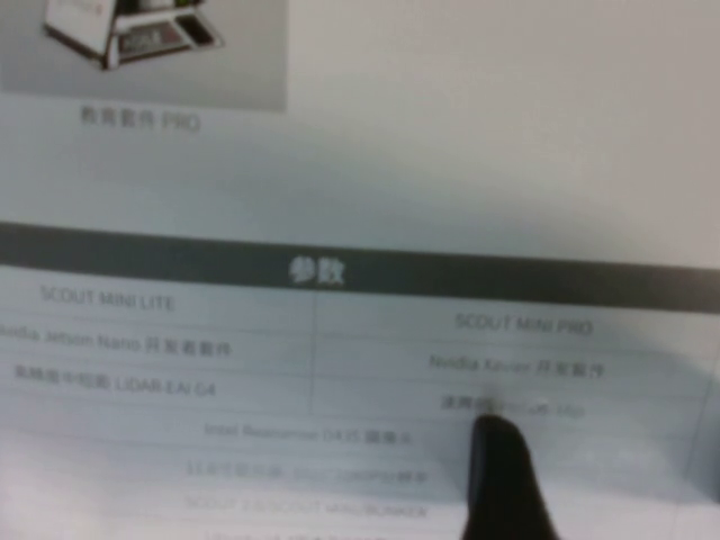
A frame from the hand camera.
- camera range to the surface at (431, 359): 111 mm
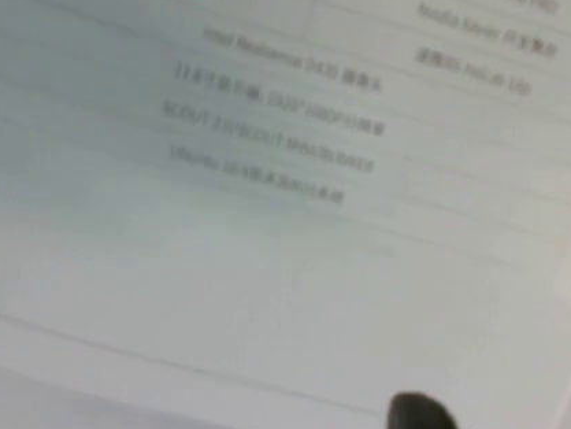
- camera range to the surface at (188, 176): 161 mm
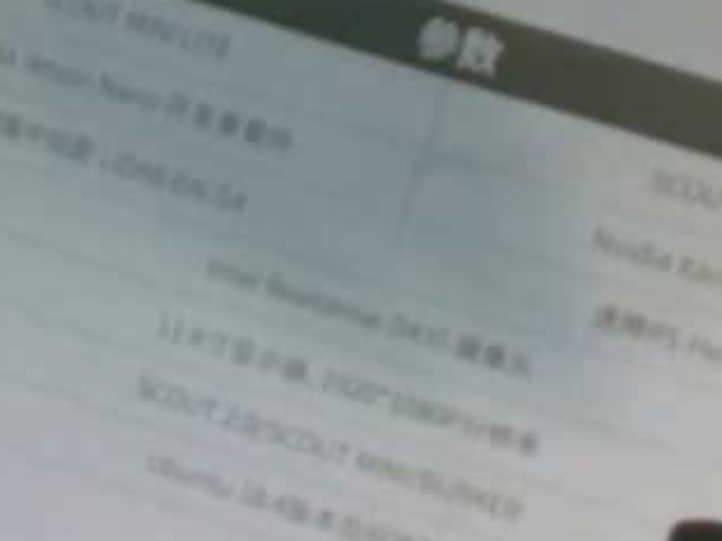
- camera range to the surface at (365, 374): 178 mm
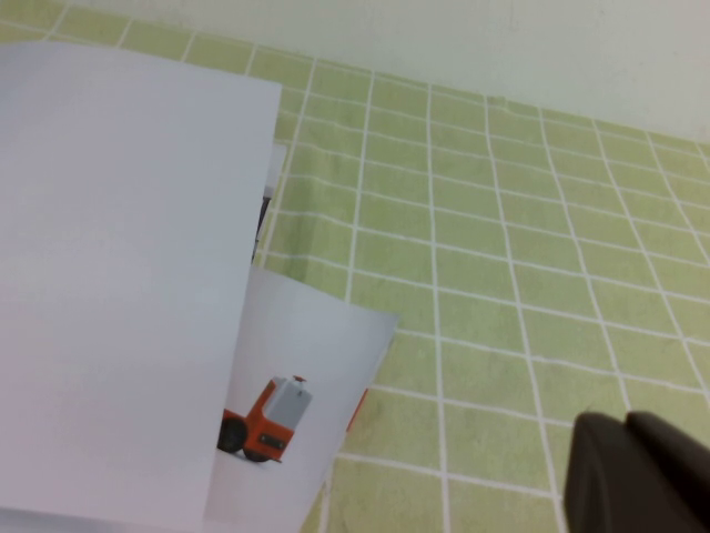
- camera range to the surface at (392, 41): 521 mm
